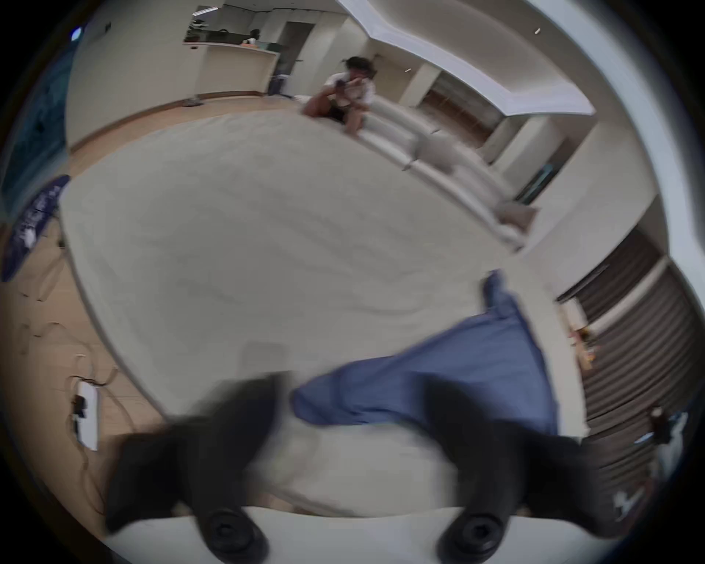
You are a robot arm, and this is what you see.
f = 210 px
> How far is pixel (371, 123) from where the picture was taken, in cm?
185.6
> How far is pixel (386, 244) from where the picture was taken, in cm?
38.4
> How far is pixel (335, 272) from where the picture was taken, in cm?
29.3
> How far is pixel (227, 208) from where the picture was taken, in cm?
27.3
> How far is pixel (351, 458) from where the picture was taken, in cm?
16.9
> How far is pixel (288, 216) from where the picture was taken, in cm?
31.6
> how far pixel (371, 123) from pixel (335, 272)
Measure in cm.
234.5
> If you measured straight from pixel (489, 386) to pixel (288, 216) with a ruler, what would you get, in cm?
40.7
